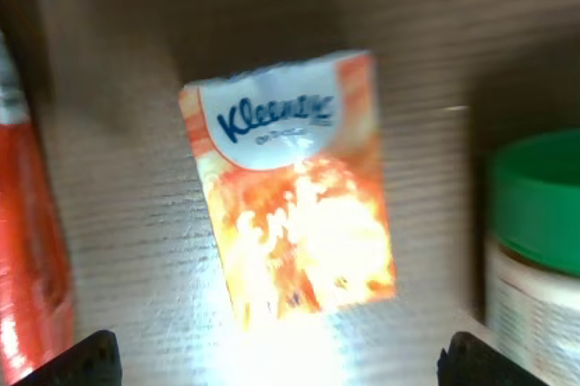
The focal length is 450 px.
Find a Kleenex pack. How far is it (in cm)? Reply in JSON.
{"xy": [292, 183], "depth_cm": 11.6}
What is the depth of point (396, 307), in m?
0.167
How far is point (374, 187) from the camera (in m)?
0.120
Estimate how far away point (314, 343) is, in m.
0.169
